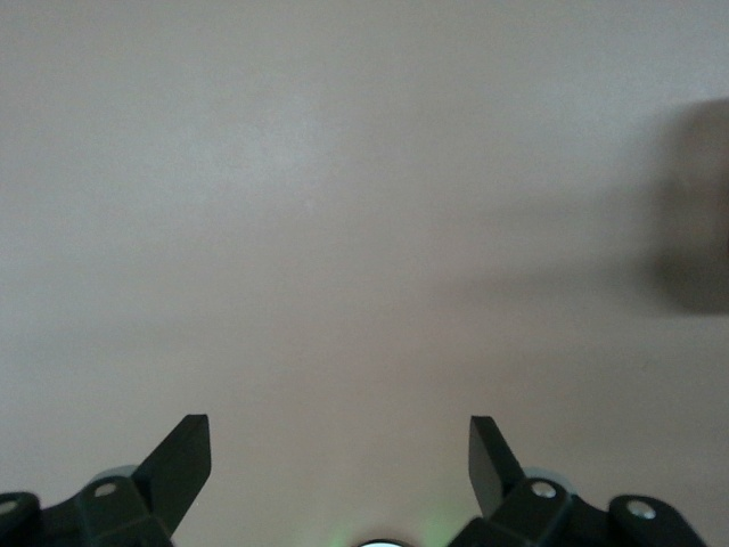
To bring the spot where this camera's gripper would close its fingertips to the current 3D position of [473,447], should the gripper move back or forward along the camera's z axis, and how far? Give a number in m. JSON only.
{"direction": "back", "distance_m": 0.023}

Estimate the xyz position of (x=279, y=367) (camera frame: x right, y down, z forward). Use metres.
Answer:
(-0.127, 0.128, 0.635)

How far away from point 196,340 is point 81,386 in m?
0.213

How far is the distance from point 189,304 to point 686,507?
751mm

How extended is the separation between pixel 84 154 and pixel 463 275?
0.537m

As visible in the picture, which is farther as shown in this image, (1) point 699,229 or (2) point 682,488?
(2) point 682,488

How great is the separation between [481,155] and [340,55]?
21.2cm

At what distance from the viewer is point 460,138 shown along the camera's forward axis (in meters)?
0.543

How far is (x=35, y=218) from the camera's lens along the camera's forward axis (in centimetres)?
62.5

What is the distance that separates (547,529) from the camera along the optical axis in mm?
92

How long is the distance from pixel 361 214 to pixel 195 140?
23.9 cm

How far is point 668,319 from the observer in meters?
0.562

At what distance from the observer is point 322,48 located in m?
0.538

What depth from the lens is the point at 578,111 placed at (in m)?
0.521

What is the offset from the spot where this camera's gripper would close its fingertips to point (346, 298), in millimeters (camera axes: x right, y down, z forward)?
(-18, -35, 438)

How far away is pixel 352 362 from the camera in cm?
62.2

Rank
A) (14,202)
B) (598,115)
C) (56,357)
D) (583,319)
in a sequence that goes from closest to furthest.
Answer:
(598,115) → (583,319) → (14,202) → (56,357)

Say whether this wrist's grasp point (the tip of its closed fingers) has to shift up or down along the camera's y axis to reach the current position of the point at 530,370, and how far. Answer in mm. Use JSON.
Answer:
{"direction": "down", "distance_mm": 63}

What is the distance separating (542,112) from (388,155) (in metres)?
0.191

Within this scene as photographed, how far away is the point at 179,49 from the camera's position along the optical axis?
55.5 centimetres

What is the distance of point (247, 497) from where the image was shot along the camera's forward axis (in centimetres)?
68.7

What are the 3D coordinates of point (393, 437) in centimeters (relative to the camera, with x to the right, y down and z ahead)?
(3.7, 23.0, 63.9)

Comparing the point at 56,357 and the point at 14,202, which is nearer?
the point at 14,202

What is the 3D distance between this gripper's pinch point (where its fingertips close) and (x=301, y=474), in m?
0.565

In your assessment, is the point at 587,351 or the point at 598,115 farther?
the point at 587,351

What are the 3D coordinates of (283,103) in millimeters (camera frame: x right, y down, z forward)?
(-107, -221, 556)

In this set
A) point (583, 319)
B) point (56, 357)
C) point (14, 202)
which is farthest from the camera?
point (56, 357)
